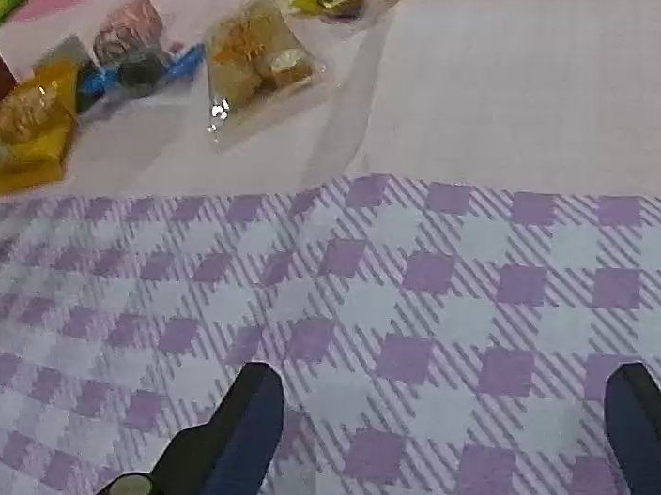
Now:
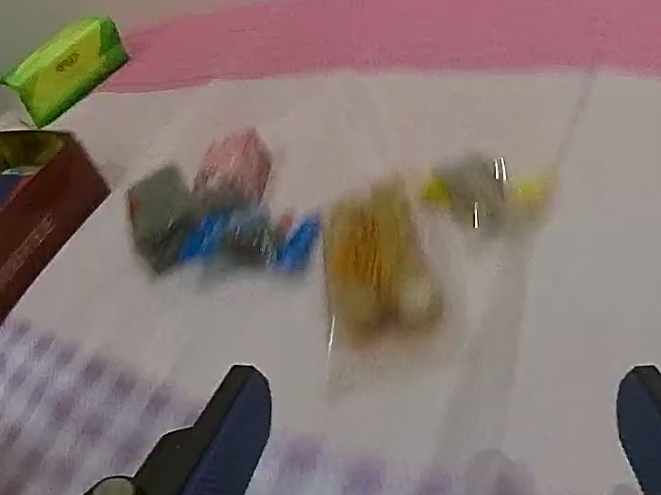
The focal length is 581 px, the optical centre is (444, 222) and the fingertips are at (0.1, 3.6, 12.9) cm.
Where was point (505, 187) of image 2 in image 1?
out of view
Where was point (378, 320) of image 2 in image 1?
[256, 90]
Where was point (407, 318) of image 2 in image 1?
[279, 78]
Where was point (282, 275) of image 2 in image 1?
[174, 86]
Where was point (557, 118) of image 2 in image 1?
out of view
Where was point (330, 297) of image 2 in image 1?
[215, 88]
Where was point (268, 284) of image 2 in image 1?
[162, 97]
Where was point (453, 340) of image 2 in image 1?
[320, 87]
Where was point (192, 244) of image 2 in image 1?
[94, 79]
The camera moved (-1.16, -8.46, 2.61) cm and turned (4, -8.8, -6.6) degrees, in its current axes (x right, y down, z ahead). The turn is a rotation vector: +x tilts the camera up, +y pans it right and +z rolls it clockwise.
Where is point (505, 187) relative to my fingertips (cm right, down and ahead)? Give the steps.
In image 1: out of view, so can't triangulate
Estimated depth ~ 24.9 cm
Right of the camera = (x - centre x) * depth / focal length = (505 - 444) * 24.9 / 581 = 2.6 cm
Down from the camera = (y - centre y) * depth / focal length = (187 - 222) * 24.9 / 581 = -1.5 cm
From the fingertips = (right, down, depth) - fingertips = (2.6, -1.5, 24.9) - (0.1, 3.6, 12.9) = (2.5, -5.1, 12.0) cm
Would the fingertips close on that exact spot? no
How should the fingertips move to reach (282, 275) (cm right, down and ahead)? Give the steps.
In image 1: (174, 86)
Lens distortion: too large to triangulate
Estimated depth ~ 25.4 cm
Right of the camera ~ -7.3 cm
Down from the camera ~ 2.4 cm
From the fingertips = (right, down, depth) - fingertips = (-7.3, 2.4, 25.4) - (0.1, 3.6, 12.9) = (-7.4, -1.2, 12.5) cm
Would the fingertips close on that exact spot? no
